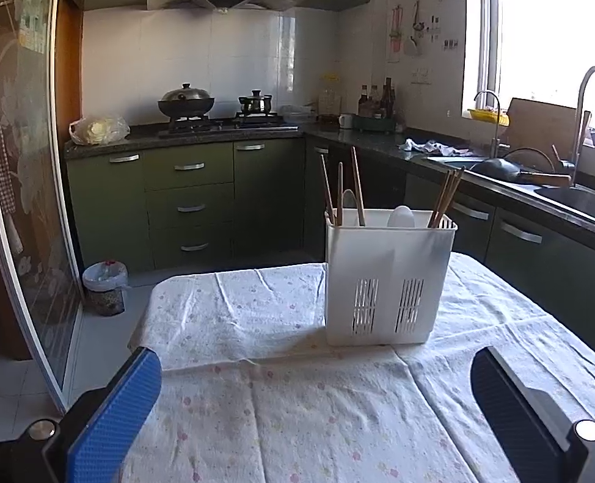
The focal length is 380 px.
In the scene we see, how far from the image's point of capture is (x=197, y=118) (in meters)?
1.983

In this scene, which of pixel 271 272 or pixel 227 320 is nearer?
pixel 227 320

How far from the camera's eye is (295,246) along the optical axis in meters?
2.248

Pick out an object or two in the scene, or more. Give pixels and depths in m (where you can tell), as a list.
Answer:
- bin (105, 287): 1.636 m
- wok (186, 104): 1.854 m
- floral cloth (349, 458): 0.291 m
- white slotted utensil holder (389, 278): 0.405 m
- glass sliding door (25, 152)

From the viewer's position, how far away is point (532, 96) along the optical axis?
132.4 cm

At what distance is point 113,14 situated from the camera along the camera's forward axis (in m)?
1.793

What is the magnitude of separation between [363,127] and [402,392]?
74.48 inches

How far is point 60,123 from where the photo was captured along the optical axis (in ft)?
5.087

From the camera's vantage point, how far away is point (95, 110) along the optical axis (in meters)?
1.975

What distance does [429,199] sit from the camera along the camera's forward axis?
1.136 meters

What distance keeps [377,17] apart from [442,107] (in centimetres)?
78.7

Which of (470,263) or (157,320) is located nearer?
(157,320)

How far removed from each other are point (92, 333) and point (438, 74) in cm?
211.8

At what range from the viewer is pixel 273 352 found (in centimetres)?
43.2

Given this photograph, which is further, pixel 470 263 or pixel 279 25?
pixel 279 25

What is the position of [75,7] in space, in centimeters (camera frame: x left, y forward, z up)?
(132.2, 160.6, 137.2)

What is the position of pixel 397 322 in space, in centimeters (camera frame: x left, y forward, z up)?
(-11.9, 42.9, -9.6)

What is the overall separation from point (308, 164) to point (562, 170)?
1.318 metres
